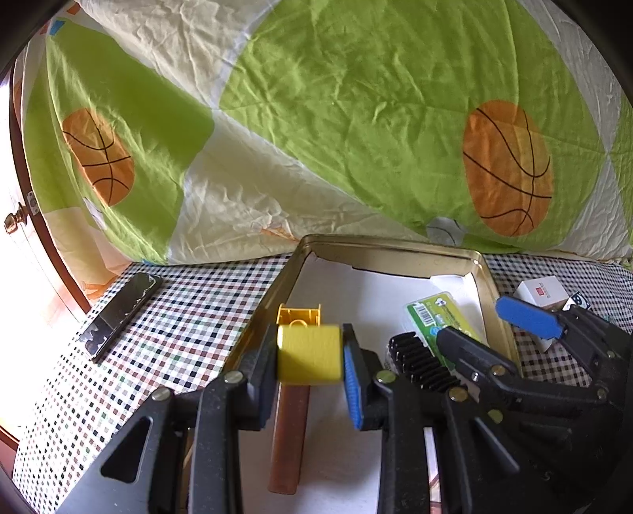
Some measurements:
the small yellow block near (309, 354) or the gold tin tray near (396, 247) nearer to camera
The small yellow block
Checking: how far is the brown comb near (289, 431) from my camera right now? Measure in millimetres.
About 114 mm
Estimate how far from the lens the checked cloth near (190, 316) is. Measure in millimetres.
About 245 mm
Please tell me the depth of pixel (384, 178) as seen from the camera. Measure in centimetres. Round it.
About 22 cm
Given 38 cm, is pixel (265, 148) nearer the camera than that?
Yes
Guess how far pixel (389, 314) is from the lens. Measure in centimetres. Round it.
About 22 cm
